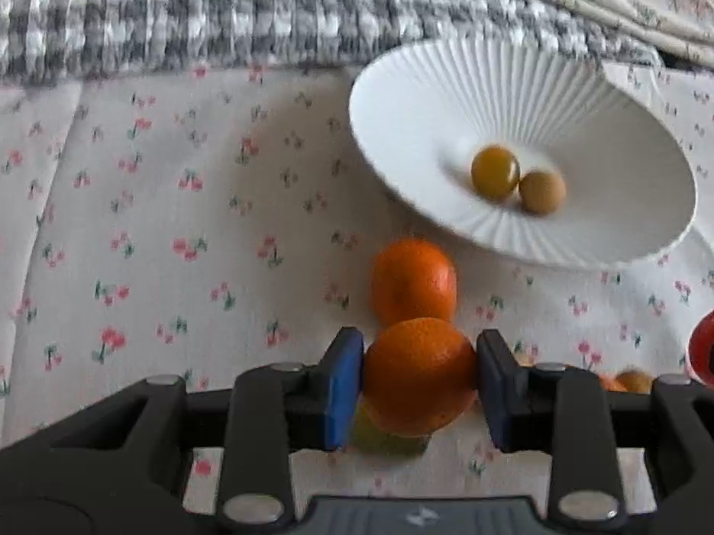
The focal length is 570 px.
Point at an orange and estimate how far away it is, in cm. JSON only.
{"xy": [421, 368], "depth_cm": 13.7}
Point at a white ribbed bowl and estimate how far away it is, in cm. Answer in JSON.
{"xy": [429, 106], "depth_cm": 36.4}
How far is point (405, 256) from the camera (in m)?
0.246
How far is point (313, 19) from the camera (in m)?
0.392
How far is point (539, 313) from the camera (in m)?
0.282
